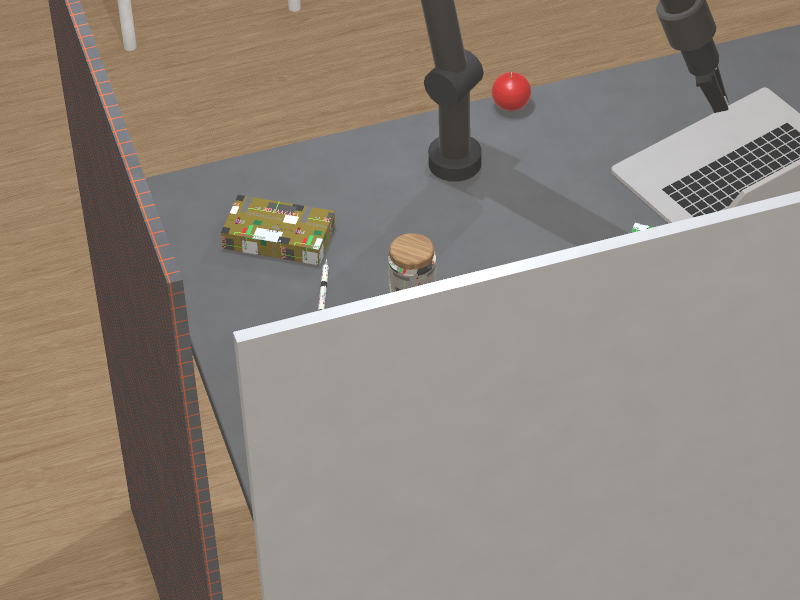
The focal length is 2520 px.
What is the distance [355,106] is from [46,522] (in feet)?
4.131

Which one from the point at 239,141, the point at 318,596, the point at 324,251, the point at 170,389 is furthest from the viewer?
the point at 239,141

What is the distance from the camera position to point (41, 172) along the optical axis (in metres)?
5.281

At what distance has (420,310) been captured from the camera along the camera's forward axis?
10.800 ft

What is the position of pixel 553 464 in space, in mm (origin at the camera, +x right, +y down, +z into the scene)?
(220, 235, 3605)

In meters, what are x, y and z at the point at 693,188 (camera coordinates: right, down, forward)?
(0.466, -0.177, 4.002)

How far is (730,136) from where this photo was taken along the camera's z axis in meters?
4.086

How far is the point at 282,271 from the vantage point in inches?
154.14

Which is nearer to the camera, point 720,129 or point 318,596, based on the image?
point 318,596

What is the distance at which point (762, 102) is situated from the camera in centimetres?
414.1

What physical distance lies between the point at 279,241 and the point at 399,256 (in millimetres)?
241

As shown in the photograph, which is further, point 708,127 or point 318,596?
point 708,127

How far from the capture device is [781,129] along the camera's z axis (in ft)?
13.432

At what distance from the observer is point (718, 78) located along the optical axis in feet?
11.817

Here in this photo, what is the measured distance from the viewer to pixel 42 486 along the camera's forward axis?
468.3 centimetres

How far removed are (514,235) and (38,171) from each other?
163.3 centimetres

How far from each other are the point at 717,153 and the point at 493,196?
0.371m
